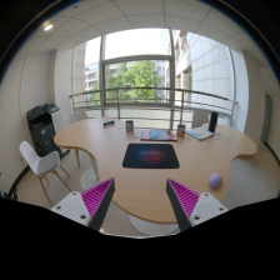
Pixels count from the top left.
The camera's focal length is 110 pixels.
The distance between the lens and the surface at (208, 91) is 2997 millimeters.
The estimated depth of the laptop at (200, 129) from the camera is 975 millimeters.
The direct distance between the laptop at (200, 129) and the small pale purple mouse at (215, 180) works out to 725 millimeters.
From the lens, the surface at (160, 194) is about 381 millimeters away.
